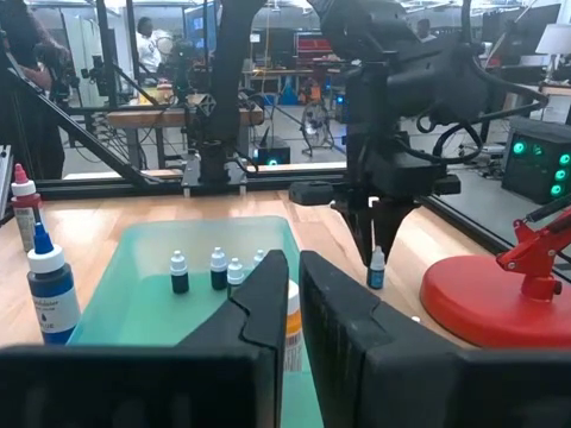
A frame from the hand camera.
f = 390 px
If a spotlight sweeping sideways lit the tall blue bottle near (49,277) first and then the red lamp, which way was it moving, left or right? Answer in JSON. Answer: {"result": "right"}
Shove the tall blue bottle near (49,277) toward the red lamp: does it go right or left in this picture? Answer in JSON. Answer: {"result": "right"}
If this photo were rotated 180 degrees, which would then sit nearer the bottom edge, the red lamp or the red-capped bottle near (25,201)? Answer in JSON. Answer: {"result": "the red-capped bottle"}
